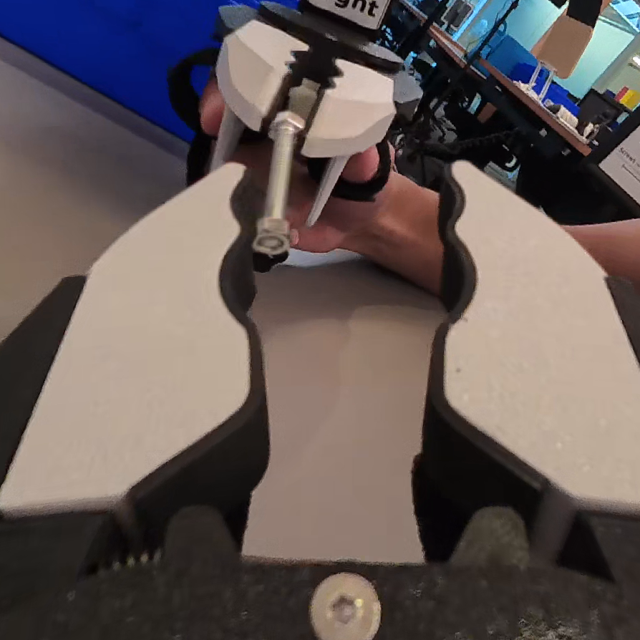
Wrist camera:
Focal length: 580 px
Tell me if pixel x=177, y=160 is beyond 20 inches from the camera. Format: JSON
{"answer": false}

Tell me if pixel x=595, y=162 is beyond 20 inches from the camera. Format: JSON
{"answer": true}

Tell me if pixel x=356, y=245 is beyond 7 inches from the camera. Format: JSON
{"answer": true}

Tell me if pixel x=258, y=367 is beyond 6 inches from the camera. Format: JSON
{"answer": false}

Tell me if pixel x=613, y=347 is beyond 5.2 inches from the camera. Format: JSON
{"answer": false}

